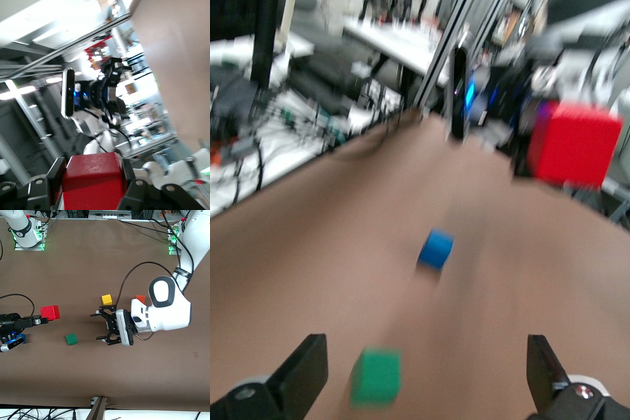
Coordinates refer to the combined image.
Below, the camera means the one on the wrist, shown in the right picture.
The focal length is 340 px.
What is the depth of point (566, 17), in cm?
39.7
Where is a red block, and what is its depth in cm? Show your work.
Position in the image: (574, 143)
Endpoints: (532, 135), (612, 154)
Size in pixels = √((612 − 532)² + (154 − 135)²) = 82 px
Physical size ≈ 6.9 cm
Depth = focal length × physical size ÷ size in pixels = 340 × 6.9 ÷ 82 = 28.6 cm
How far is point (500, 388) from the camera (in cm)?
53.6
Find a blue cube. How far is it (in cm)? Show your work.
Position in the image: (436, 250)
Endpoints: (429, 266), (443, 233)
Size in pixels = √((443 − 429)² + (266 − 233)²) = 36 px
Physical size ≈ 7.1 cm
Depth = focal length × physical size ÷ size in pixels = 340 × 7.1 ÷ 36 = 67.1 cm
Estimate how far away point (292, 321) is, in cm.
46.3
